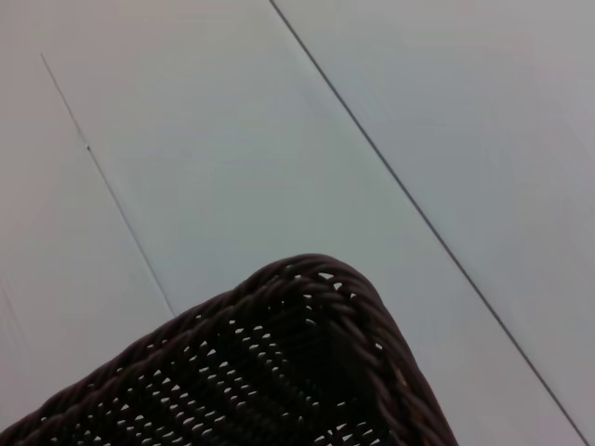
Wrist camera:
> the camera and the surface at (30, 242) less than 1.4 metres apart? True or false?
True.
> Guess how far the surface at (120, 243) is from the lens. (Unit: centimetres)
From where the picture was taken, the surface at (120, 243) is about 82.2 centimetres away.
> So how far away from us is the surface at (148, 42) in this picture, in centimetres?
Measured from the camera, the surface at (148, 42) is 77.0 centimetres away.
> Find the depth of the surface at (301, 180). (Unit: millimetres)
The surface at (301, 180) sits 675 millimetres from the camera.
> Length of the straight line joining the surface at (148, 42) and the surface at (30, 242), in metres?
From the surface at (148, 42) to the surface at (30, 242) it is 0.390 metres.
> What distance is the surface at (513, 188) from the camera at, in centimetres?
The range from the camera to the surface at (513, 188) is 57.1 centimetres.
